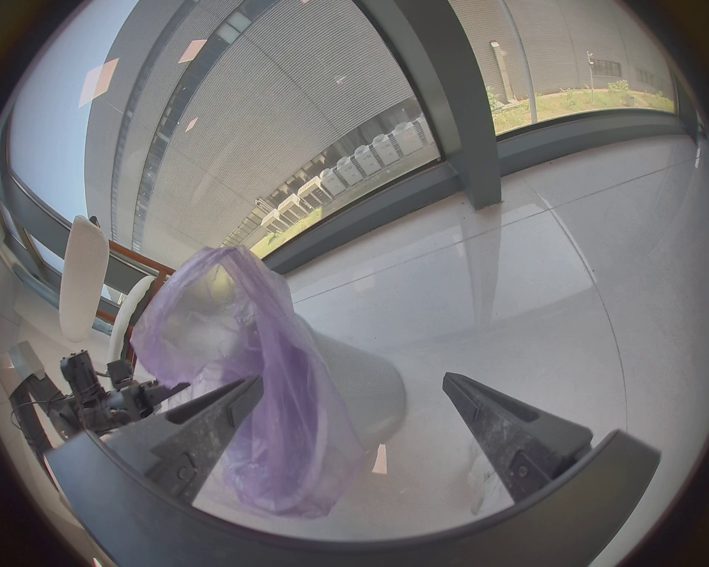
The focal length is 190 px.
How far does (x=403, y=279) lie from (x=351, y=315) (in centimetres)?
14.4

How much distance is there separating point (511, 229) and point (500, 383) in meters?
0.281

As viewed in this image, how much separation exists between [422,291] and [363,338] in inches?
6.22

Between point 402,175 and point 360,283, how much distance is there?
0.302 metres

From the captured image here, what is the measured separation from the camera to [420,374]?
1.017 ft

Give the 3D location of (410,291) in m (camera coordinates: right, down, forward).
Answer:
(0.117, 0.013, 0.386)

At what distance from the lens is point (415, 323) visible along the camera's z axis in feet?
1.159

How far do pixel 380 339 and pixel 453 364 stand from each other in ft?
0.489

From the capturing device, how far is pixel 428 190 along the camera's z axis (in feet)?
1.324

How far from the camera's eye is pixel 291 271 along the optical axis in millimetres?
668

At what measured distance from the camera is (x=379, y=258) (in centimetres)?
46.3

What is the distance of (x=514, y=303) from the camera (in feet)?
0.855

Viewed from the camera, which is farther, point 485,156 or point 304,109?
point 304,109

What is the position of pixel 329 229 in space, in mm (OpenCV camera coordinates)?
(-72, -165, 554)

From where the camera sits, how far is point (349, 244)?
0.547 m

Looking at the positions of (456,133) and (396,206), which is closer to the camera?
(456,133)

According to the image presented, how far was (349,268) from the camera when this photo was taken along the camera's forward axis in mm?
506

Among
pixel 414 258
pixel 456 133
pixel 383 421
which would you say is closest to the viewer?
pixel 456 133

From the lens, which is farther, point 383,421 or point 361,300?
point 361,300

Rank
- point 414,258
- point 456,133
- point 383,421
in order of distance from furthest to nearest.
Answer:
1. point 414,258
2. point 383,421
3. point 456,133

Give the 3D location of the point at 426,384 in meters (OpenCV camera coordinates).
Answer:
(0.126, 0.171, 0.297)

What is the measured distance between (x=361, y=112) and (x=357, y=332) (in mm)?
489

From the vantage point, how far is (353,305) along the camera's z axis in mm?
453
